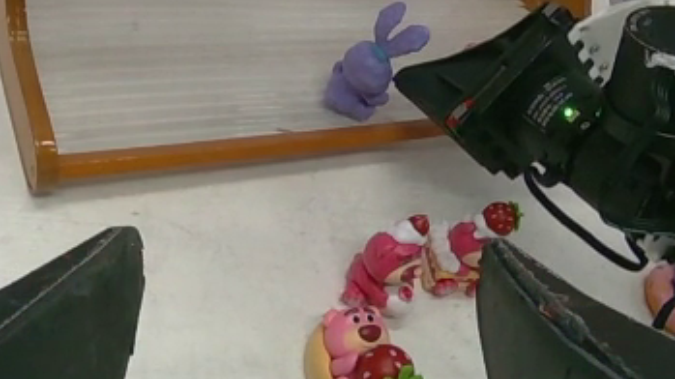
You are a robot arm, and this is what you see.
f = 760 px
Treating the image as a 2D array with row 0 at the bottom, is the purple bunny toy at pixel [360, 78] in a higher-numbered row than the strawberry at pixel [501, 217]?
Options: yes | no
Answer: yes
To carry the purple bunny toy at pixel [360, 78] over to the strawberry at pixel [501, 217], should the arm head toward the right side of the frame?
Options: no | yes
Answer: yes
If a bug swapped left and right in a detector, which object would it wrongly call the right one, the purple bunny toy at pixel [360, 78] or the strawberry at pixel [501, 217]?
Options: the strawberry | the purple bunny toy
Answer: the purple bunny toy
